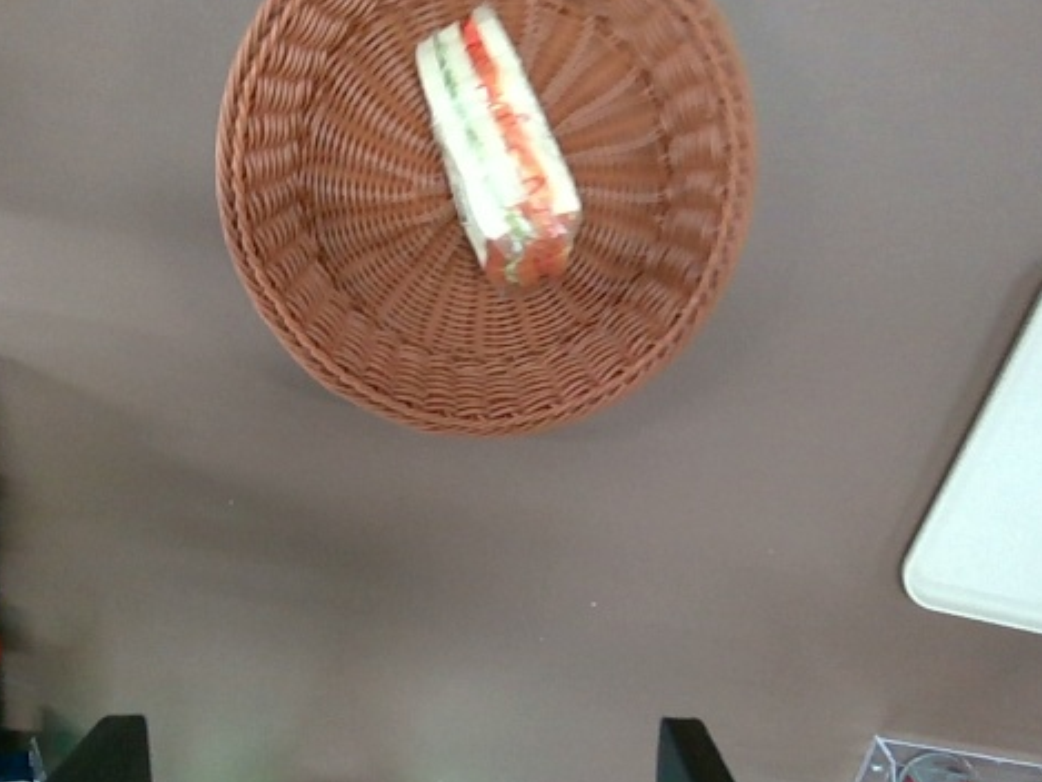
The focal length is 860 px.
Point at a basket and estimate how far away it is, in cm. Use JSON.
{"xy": [316, 243], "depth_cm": 53.0}
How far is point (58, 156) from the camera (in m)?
0.52
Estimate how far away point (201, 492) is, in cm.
61.4
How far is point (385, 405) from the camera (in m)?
0.53
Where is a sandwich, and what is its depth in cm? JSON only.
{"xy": [496, 143], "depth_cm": 42.1}
